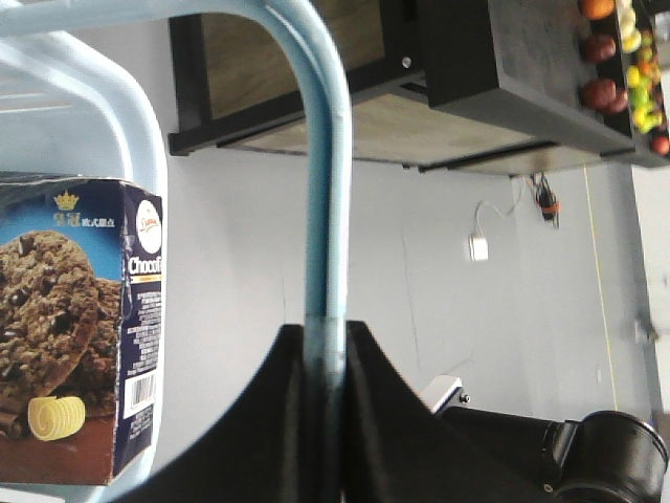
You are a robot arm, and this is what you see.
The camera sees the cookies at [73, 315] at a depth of 22.5 cm.
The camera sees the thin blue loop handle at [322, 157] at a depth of 10.5 cm.
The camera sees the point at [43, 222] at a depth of 22.7 cm.
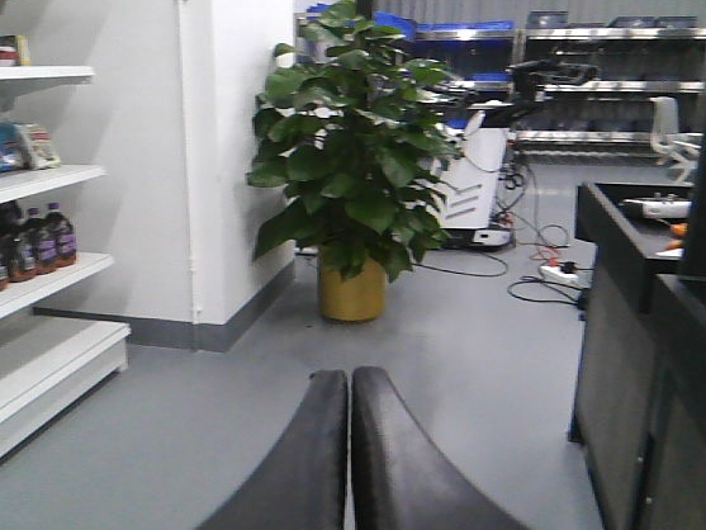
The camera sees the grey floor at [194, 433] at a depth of 189.0 cm.
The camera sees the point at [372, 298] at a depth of 270.3 cm.
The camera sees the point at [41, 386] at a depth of 183.9 cm.
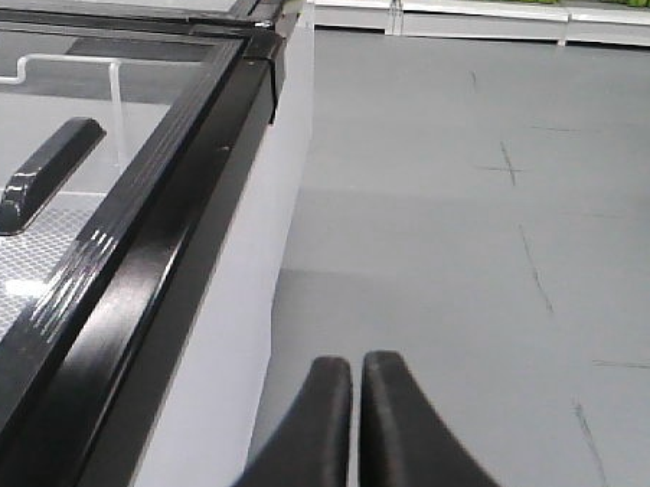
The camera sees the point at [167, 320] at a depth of 43.8 cm.
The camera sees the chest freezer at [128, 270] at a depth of 44.8 cm.
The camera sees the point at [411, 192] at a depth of 229.1 cm.
